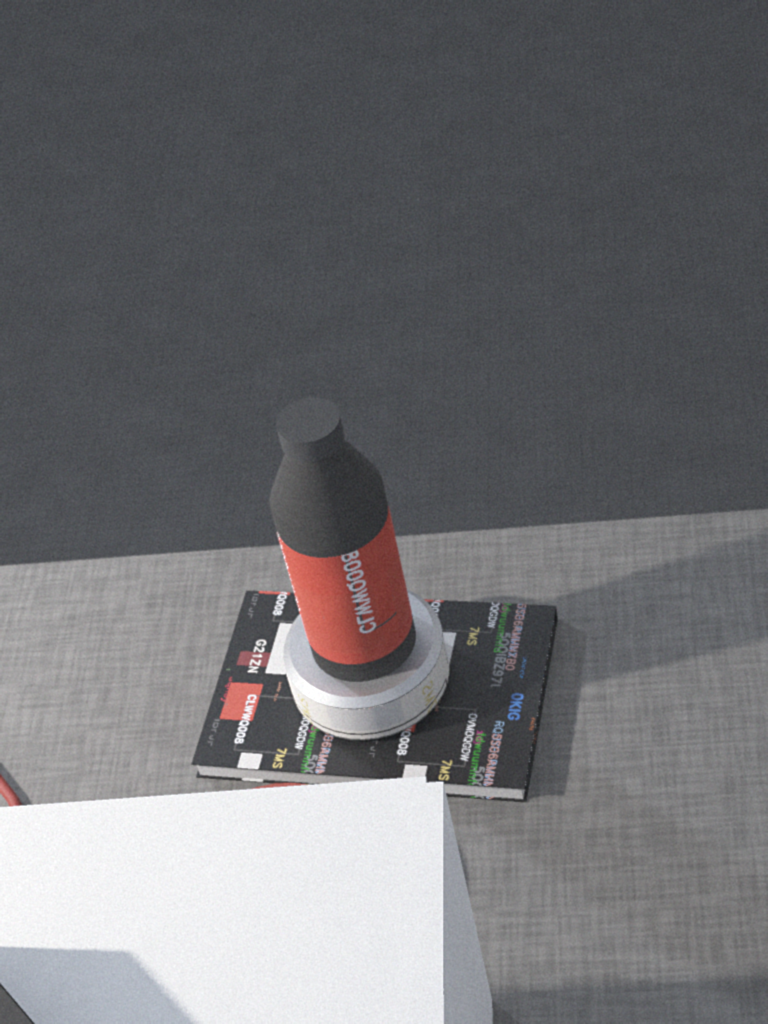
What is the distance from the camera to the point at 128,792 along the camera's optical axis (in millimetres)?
1009

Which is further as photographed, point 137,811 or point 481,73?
point 481,73

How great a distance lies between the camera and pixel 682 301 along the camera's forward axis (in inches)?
100.67

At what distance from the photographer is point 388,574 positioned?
93.4cm

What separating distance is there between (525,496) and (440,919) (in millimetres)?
1647

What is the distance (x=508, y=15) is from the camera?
3.105 metres

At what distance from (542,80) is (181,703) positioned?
6.891 feet

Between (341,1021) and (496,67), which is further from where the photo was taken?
(496,67)

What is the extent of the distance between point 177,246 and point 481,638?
1878 mm

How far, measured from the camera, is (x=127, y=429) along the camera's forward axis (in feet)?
8.371

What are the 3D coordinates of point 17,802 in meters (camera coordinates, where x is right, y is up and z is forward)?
(-0.195, -0.154, 1.009)

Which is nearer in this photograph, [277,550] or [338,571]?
[338,571]

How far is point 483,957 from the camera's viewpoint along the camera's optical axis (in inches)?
35.78

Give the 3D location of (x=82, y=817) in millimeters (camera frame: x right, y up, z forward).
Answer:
(-124, -126, 782)

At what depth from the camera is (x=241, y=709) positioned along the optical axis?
1020 mm

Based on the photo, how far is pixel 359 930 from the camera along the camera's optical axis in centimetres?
72.5

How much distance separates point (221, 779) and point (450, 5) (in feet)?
7.774

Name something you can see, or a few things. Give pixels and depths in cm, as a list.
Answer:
- bottle [340, 547]: 90.2 cm
